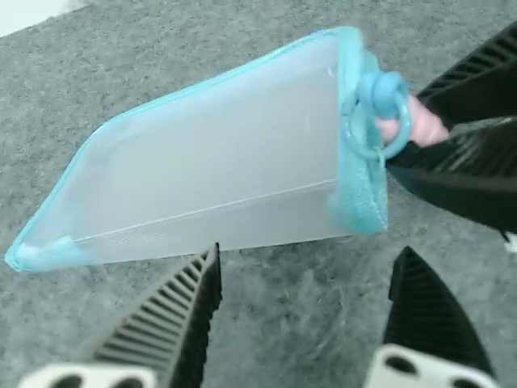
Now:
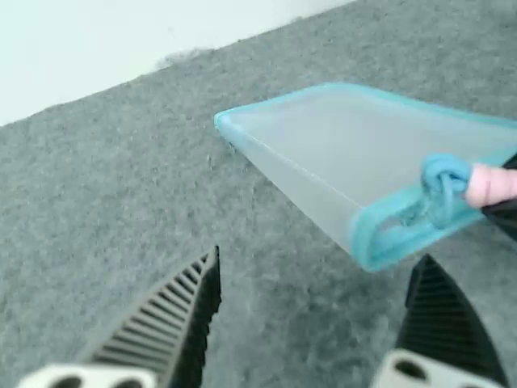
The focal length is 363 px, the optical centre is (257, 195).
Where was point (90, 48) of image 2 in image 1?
out of view
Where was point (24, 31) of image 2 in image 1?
out of view
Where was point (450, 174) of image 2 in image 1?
moved
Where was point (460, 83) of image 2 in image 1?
[391, 32]
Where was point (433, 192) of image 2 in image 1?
moved
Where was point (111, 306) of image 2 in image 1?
[33, 282]
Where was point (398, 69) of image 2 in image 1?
[332, 16]
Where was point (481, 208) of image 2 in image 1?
moved
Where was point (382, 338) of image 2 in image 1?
[311, 291]
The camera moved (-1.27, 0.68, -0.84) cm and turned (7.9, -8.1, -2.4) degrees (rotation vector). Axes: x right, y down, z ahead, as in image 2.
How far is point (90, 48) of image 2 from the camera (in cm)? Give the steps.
In image 1: out of view, so can't triangulate
Depth by eye ~ 39.6 cm
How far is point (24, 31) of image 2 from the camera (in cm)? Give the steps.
In image 1: out of view, so can't triangulate
Depth by eye ~ 36.2 cm
